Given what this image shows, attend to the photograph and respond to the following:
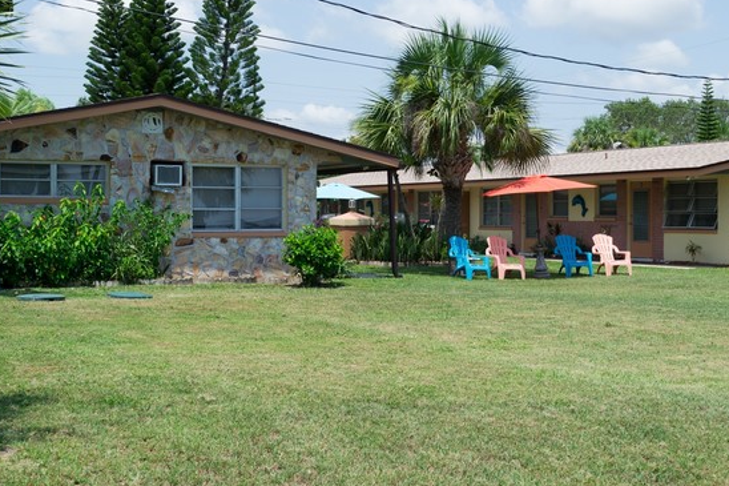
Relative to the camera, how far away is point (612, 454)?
5.89 m

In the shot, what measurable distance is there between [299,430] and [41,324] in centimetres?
591

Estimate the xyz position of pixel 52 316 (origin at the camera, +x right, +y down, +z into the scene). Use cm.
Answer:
(-381, 89, 1205)

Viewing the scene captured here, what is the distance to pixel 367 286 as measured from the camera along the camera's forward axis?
17.4 m

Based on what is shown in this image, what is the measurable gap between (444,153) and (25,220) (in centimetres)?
912

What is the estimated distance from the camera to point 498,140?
21.4 meters

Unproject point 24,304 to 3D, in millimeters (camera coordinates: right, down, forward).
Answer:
(-4576, 823, 13289)

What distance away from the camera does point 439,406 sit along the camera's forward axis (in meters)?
7.09

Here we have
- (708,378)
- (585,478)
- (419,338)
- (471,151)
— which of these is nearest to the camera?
(585,478)

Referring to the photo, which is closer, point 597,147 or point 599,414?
point 599,414

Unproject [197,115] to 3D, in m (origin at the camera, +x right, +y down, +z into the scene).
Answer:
(-2.97, -2.27, 17.46)

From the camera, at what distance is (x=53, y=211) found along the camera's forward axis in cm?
1674

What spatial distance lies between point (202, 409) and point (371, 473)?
1829 millimetres

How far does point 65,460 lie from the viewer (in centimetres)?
561

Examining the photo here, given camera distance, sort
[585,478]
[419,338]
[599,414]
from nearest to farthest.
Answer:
[585,478], [599,414], [419,338]

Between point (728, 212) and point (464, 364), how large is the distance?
688 inches

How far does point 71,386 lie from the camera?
7.58 meters

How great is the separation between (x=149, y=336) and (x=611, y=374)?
4891mm

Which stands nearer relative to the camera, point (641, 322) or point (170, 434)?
point (170, 434)

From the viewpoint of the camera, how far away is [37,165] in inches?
664

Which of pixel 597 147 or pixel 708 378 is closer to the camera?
pixel 708 378

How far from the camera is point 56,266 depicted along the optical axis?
16.1 m

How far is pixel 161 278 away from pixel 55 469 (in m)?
12.2
